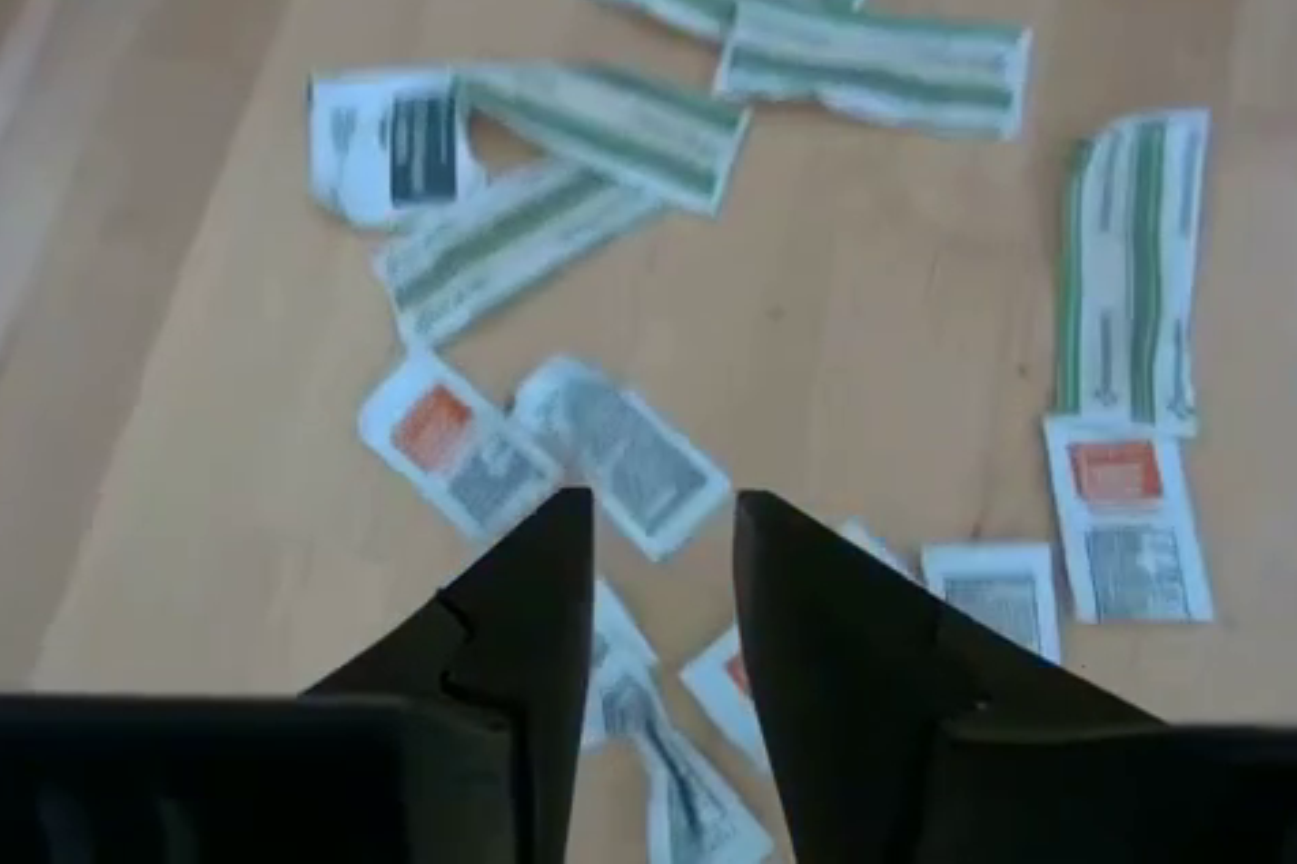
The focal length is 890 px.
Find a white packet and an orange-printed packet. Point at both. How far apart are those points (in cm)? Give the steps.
White packet: pixel (658, 483), depth ~ 23.6 cm
Orange-printed packet: pixel (1123, 511), depth ~ 22.1 cm
Offset across the image ~ 11.6 cm
Depth offset = 23.6 - 22.1 = 1.5 cm
Distance = sqrt(offset across the image**2 + depth offset**2) = sqrt(11.6**2 + 1.5**2) = 11.7 cm
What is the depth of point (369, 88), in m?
0.270
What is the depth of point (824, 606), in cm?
7.4
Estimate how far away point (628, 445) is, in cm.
23.9
